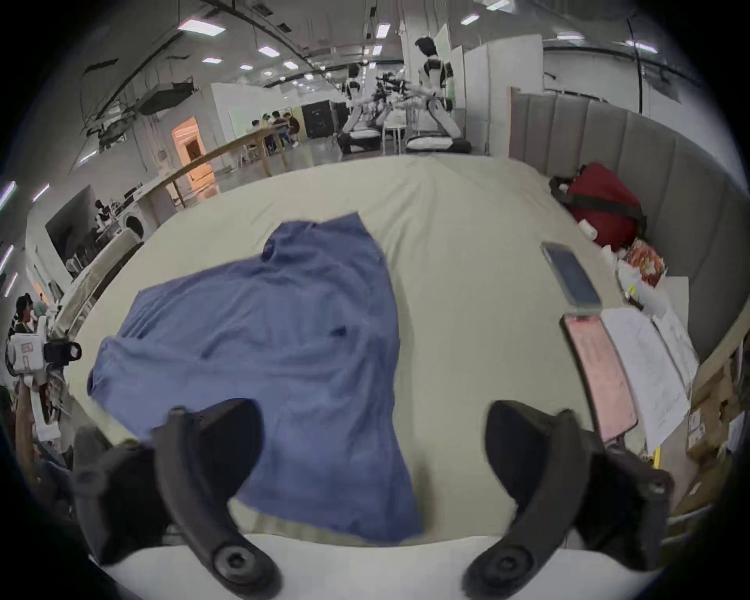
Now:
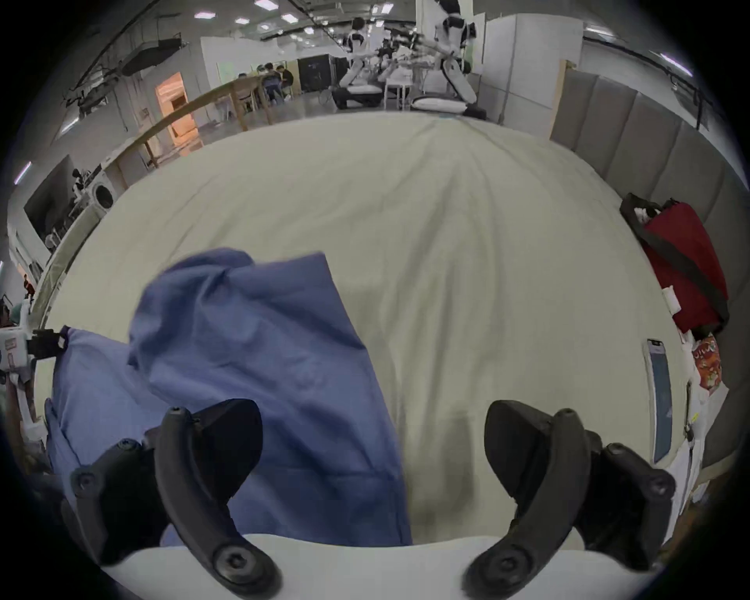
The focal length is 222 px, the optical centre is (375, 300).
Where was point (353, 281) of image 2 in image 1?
[370, 225]
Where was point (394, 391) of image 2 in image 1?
[386, 246]
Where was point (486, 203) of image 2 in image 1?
[432, 198]
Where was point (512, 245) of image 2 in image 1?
[441, 210]
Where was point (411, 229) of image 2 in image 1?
[393, 210]
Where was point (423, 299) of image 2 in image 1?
[397, 227]
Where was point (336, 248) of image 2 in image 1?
[362, 218]
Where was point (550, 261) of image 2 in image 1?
[462, 214]
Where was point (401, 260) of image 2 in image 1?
[389, 219]
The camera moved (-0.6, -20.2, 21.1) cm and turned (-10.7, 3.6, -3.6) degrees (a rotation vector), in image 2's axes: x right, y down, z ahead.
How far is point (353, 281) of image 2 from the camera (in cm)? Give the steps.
Same point in image 1: (370, 225)
Lens distortion: small
Without the rotation = (370, 225) rotated by (10.7, -3.6, 3.6) degrees = (361, 174)
Shift in y = 174 - 281 = -107 px
Pixels from centre = 174 - 300 = -126 px
Depth = (focal length × move down - pixels from centre × move ahead) / shift = (222 × (-20.2) - (-126) × 21.1) / (-107) = (-4484.4 - (-2658.6)) / (-107) = -1825.8 / (-107) = 17.1 cm
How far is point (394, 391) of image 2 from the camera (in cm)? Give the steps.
Same point in image 1: (386, 246)
Lens distortion: small
Without the rotation = (386, 246) rotated by (10.7, -3.6, 3.6) degrees = (377, 200)
Shift in y = 200 - 391 = -191 px
Pixels from centre = 200 - 300 = -100 px
Depth = (focal length × move down - pixels from centre × move ahead) / shift = (222 × (-20.2) - (-100) × 21.1) / (-191) = (-4484.4 - (-2110)) / (-191) = -2374.4 / (-191) = 12.4 cm
